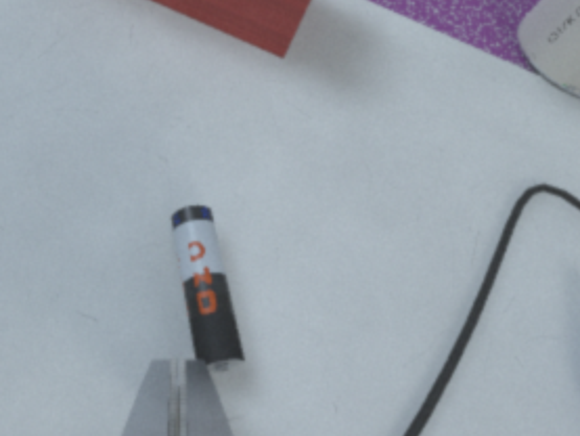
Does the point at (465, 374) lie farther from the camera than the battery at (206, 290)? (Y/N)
Y
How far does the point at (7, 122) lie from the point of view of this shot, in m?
0.164 m
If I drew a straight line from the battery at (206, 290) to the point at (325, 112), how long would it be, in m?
0.108 m
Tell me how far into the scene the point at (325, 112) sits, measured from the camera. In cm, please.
22.3 cm
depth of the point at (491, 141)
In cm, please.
25.0 cm
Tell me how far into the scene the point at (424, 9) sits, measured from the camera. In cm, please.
28.9 cm
